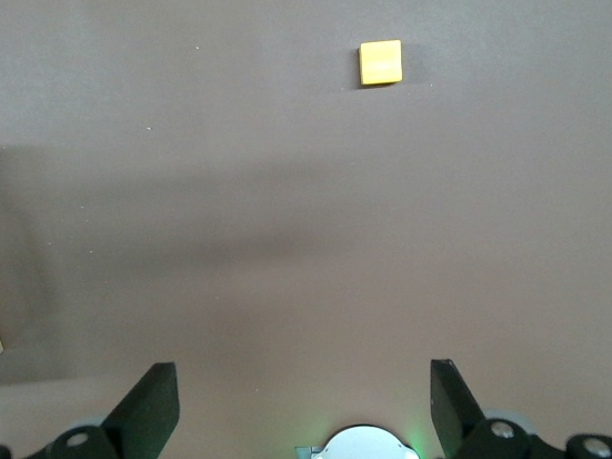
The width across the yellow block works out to 5 centimetres.
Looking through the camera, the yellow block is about 55 centimetres away.
